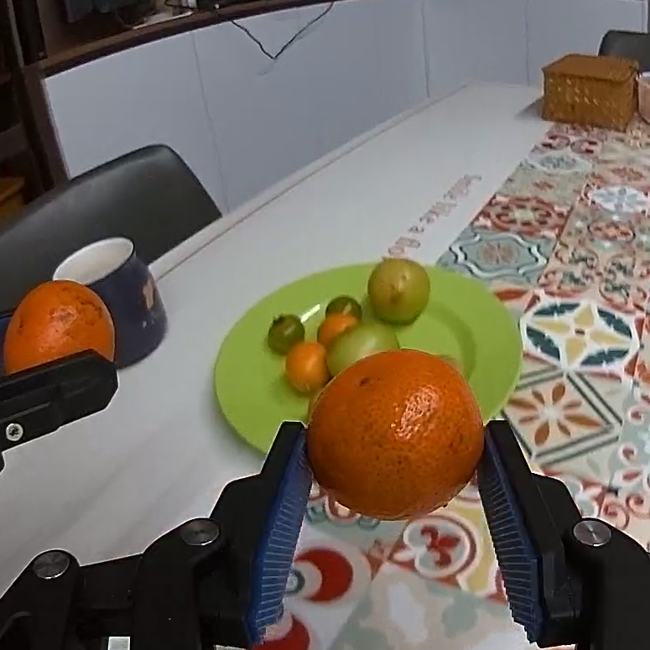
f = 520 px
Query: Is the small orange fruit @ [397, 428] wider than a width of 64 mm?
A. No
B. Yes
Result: A
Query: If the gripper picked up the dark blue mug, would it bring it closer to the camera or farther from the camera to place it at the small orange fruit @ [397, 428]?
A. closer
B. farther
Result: A
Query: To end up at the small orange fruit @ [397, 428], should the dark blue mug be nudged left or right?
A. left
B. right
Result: B
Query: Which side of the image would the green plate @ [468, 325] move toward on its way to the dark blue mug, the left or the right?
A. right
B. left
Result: B
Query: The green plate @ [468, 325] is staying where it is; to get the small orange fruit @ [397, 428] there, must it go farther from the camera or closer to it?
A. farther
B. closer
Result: A
